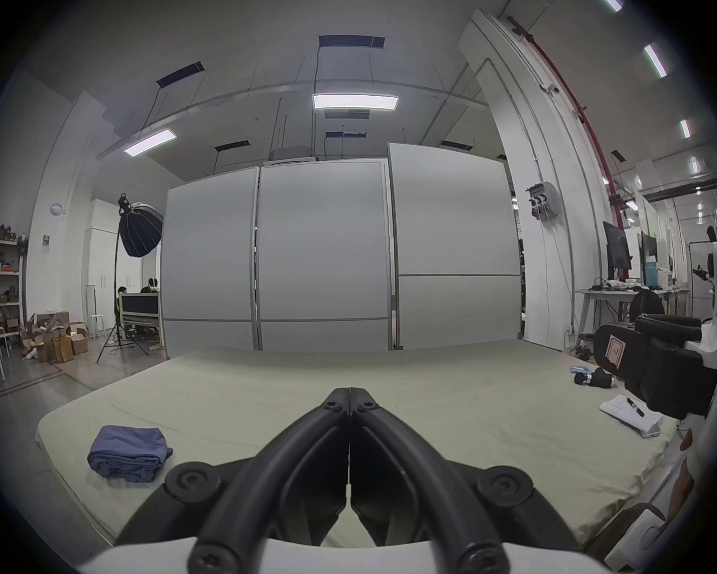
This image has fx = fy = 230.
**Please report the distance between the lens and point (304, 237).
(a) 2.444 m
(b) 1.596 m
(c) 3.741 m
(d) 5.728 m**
(b)

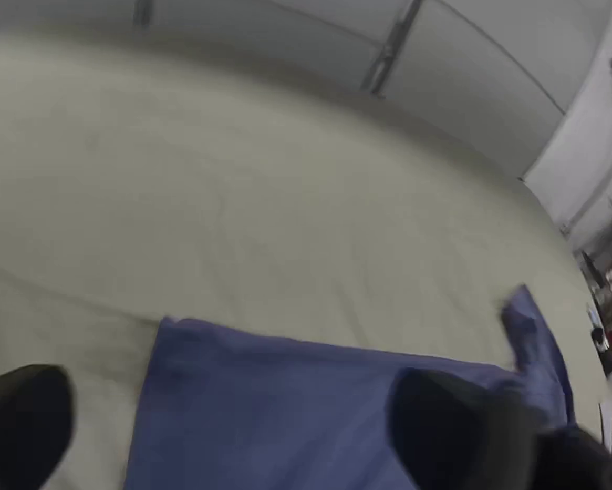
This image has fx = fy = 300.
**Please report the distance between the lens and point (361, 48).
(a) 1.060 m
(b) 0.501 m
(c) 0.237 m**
(a)

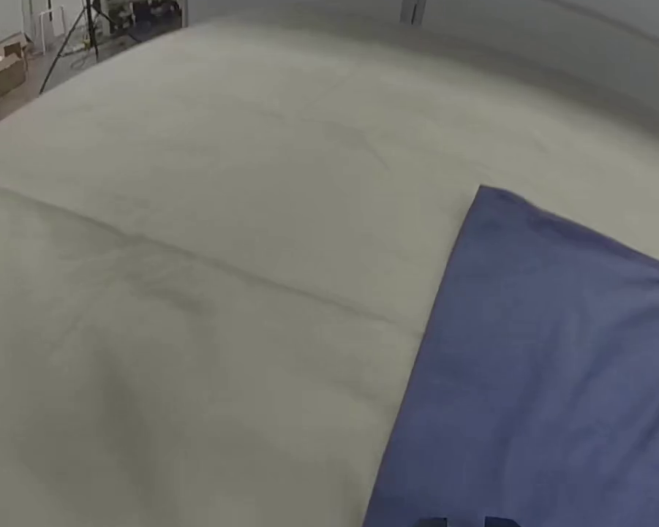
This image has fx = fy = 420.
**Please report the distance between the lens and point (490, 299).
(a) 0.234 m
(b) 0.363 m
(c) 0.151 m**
(a)

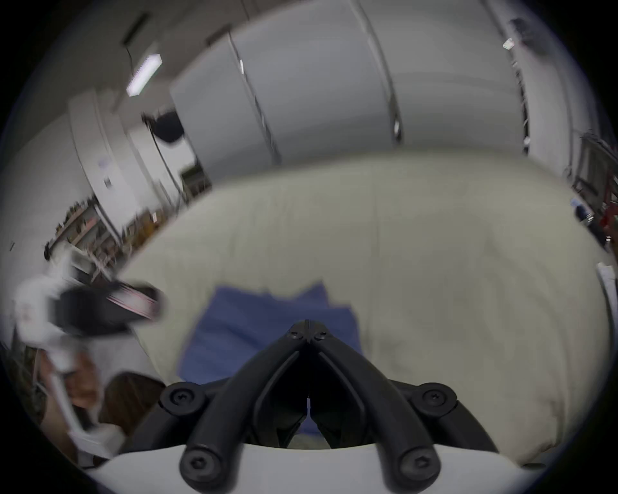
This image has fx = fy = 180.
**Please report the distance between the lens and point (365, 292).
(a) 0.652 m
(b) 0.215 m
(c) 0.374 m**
(b)

